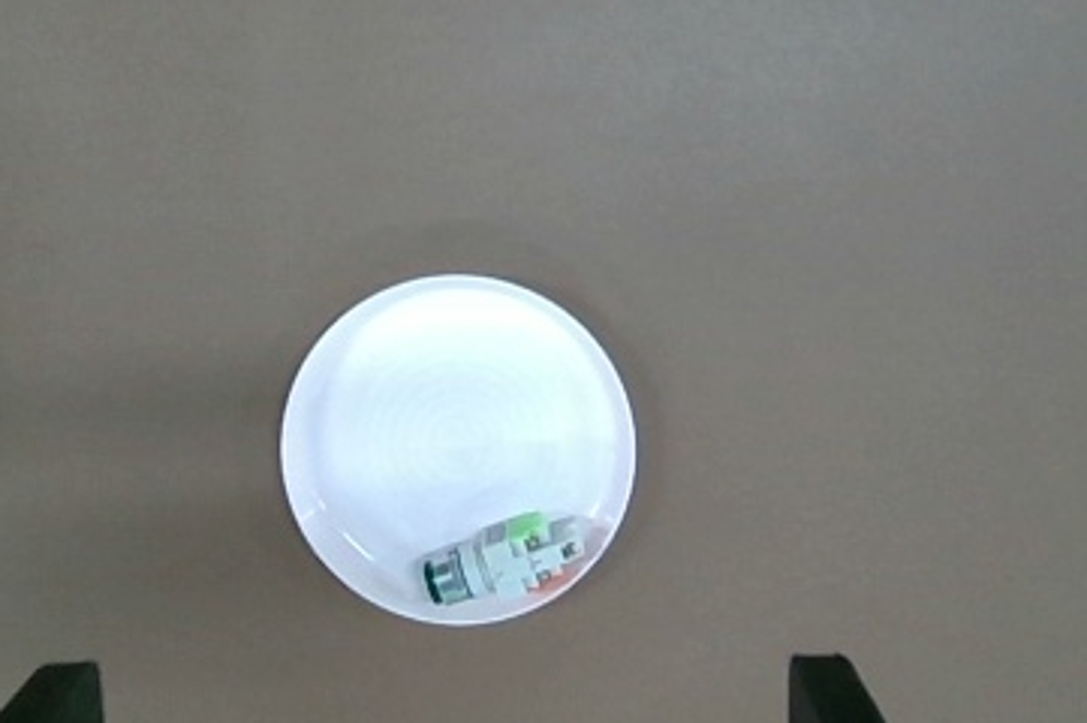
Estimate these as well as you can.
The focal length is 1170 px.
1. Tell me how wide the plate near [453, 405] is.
Maybe 7.2 inches.
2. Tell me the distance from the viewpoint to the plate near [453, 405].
About 24.3 inches.
